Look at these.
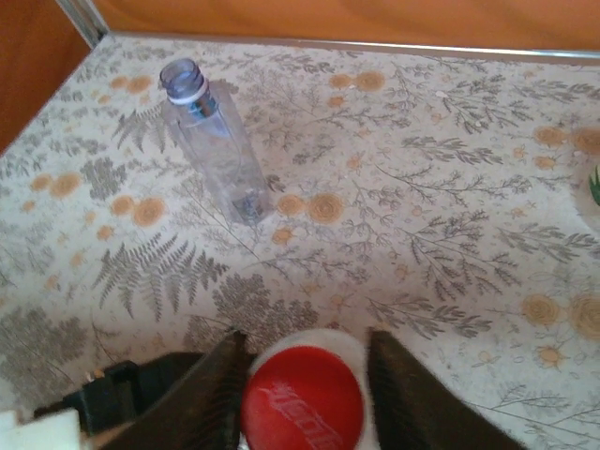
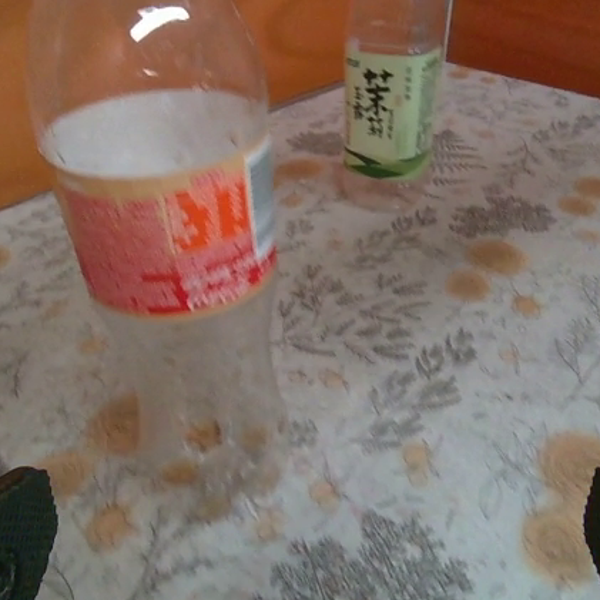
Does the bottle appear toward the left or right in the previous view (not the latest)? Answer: left
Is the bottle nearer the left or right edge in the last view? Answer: right
